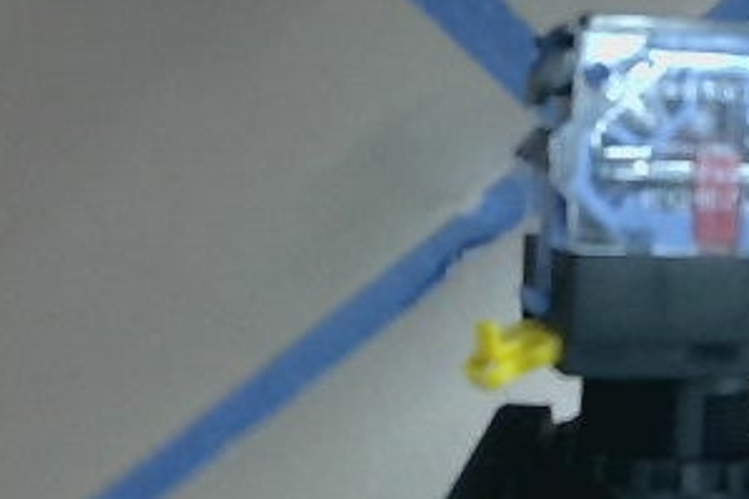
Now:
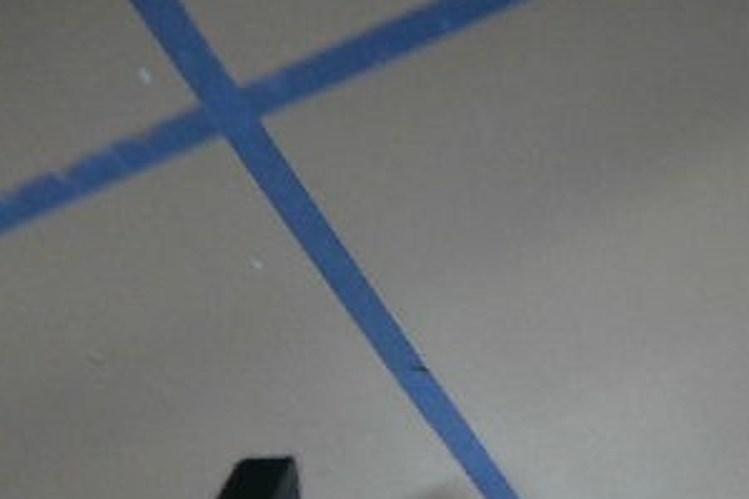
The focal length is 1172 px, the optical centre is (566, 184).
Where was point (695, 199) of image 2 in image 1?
out of view
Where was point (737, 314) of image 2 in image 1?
out of view
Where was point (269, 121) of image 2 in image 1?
out of view
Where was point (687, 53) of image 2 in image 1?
out of view
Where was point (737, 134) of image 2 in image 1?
out of view
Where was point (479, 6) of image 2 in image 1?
out of view
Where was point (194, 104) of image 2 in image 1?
out of view
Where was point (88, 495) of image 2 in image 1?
out of view
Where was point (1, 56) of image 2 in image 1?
out of view
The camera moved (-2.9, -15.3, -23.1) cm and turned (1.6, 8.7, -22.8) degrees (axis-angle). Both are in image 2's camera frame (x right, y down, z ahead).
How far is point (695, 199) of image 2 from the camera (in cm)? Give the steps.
In image 1: out of view, so can't triangulate
Depth by eye ≈ 32.9 cm
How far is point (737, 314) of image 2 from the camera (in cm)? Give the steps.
In image 1: out of view, so can't triangulate
Depth by eye ≈ 35.8 cm
